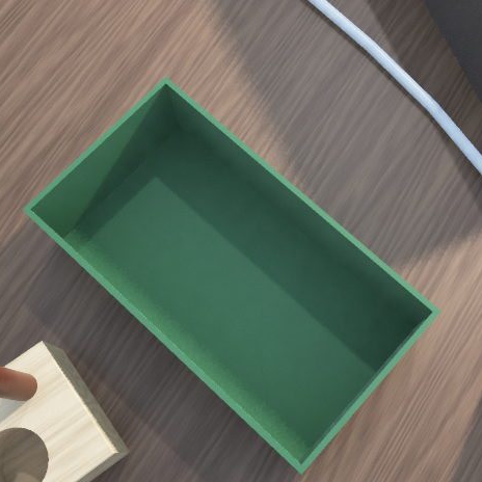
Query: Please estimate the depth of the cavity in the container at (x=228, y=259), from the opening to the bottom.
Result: 40 mm.
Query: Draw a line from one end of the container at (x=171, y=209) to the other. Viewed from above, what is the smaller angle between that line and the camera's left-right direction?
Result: 43°.
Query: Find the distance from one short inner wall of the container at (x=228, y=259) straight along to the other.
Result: 140 mm.
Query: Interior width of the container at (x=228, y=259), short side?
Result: 73 mm.
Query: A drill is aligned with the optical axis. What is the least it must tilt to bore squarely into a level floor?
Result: 17°.
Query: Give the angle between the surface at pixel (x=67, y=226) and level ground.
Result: 89°.
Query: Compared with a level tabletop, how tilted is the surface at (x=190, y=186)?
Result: 0°.
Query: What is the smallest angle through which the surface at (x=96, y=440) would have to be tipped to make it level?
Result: 0°.
